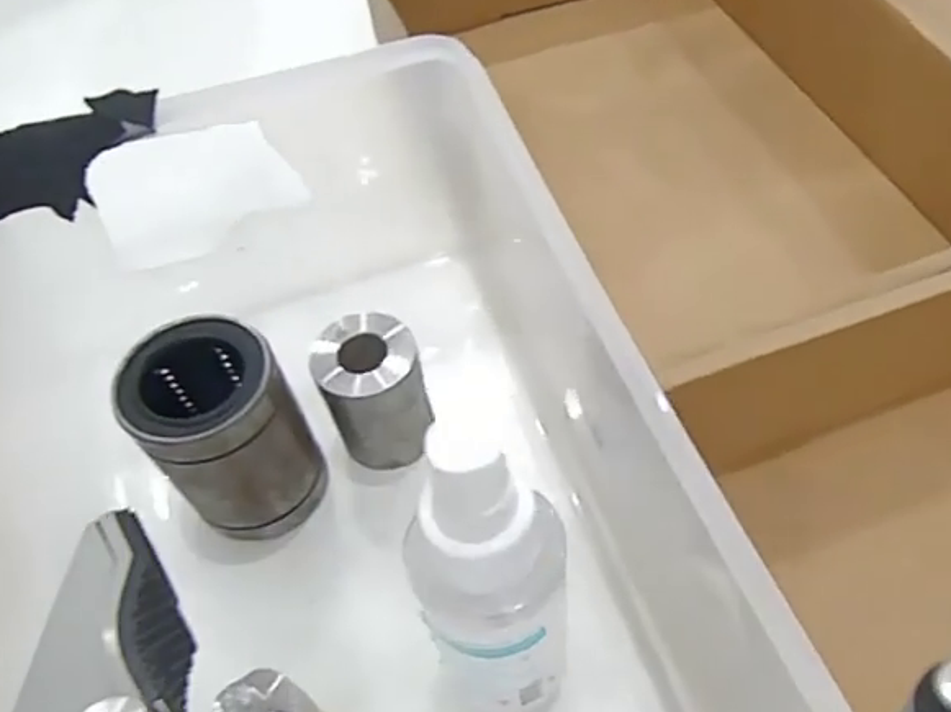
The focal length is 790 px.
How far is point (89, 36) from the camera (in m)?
0.47
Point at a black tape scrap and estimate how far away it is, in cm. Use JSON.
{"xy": [33, 162], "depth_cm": 27.1}
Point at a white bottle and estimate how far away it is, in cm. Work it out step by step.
Location: (483, 581)
Edge pixels: (411, 585), (563, 585)
Size in the image = 563 − 411 = 152 px
Actual size ≈ 3.6 cm
Depth = focal length × actual size ÷ size in the image = 790 × 3.6 ÷ 152 = 18.7 cm
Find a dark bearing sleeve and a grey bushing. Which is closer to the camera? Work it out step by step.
Dark bearing sleeve: pixel (216, 431), depth ≈ 24.1 cm
Grey bushing: pixel (372, 390), depth ≈ 27.1 cm
Depths: 24.1 < 27.1
Closer: dark bearing sleeve
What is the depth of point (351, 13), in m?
0.48
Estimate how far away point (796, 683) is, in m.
0.17
